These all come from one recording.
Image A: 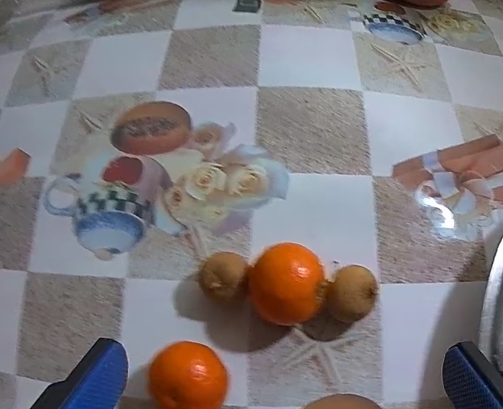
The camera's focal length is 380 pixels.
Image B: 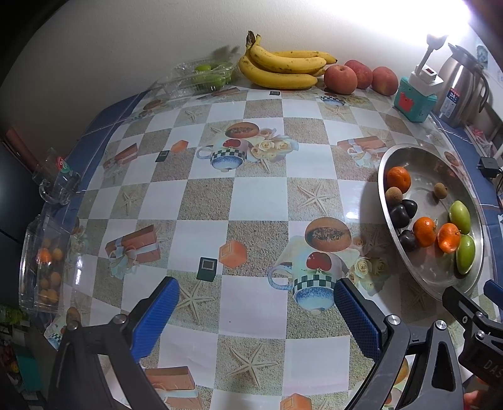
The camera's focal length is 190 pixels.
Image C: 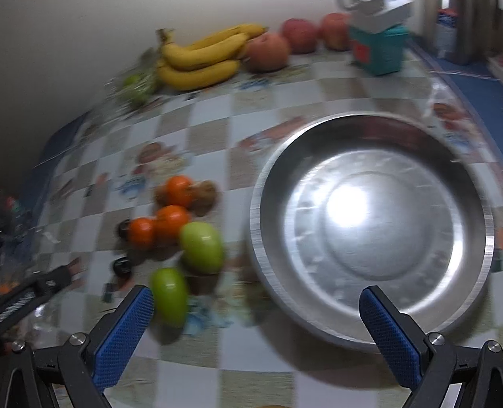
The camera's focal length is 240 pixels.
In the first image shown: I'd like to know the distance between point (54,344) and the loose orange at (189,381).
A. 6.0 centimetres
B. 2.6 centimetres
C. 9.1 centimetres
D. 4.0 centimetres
C
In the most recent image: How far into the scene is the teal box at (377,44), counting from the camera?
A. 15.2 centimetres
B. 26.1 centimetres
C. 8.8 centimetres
B
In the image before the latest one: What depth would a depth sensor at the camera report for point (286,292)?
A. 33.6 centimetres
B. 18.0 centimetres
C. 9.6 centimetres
B
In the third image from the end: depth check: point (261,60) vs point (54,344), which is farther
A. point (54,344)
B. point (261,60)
B
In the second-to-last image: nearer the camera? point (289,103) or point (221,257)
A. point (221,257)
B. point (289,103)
A
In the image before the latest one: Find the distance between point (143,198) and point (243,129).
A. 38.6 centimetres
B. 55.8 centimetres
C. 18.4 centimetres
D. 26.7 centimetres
C
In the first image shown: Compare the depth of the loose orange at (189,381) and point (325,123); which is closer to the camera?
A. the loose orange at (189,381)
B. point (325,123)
A
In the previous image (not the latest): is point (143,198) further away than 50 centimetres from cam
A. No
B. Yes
A
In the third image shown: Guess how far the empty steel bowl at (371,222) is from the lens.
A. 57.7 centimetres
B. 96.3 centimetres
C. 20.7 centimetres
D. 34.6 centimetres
C
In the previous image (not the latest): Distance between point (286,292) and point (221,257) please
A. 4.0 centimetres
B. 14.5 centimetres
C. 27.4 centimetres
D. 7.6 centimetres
D
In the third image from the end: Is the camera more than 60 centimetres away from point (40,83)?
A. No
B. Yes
A
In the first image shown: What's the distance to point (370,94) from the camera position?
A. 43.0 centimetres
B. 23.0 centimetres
B
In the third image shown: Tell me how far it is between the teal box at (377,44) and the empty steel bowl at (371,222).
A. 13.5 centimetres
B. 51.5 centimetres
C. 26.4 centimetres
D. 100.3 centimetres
C
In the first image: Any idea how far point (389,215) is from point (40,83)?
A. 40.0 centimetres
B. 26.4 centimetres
B
